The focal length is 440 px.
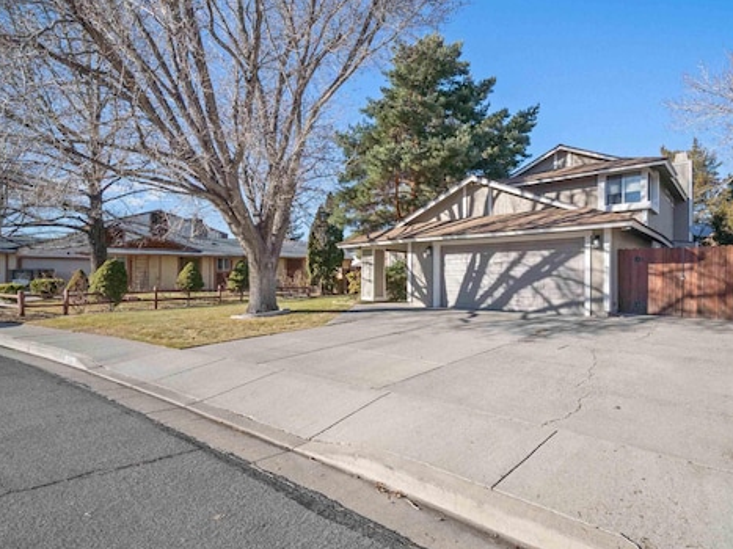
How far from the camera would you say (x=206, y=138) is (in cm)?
1187

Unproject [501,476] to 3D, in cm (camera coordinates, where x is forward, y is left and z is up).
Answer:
(313, -102, -151)

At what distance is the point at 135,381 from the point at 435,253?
11.0 metres

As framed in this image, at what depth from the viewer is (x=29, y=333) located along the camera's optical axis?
12.1 m

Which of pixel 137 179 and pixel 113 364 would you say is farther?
pixel 137 179

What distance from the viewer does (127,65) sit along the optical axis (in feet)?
35.5

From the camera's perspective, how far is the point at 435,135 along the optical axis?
2275 cm

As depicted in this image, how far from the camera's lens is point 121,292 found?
18.9 m

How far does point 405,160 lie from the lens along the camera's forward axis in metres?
20.5

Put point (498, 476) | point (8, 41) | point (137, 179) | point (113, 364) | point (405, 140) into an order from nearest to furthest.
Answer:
point (498, 476) < point (113, 364) < point (8, 41) < point (137, 179) < point (405, 140)

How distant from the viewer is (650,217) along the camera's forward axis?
14346mm

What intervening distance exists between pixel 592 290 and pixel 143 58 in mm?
12700

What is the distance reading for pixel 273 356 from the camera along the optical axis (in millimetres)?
7609

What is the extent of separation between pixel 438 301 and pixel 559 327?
256 inches

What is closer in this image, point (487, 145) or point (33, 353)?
point (33, 353)

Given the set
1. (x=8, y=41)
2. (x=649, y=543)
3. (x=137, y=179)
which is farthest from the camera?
(x=137, y=179)

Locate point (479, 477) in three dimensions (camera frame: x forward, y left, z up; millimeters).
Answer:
(3142, -852, -1517)

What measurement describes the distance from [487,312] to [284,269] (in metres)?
24.3

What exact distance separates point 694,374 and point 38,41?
1315 cm

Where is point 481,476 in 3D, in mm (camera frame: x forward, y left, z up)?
(3164, -870, -1516)

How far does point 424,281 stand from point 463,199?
3.60m

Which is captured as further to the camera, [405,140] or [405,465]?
[405,140]

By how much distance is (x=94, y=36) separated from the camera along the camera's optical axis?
33.3 ft
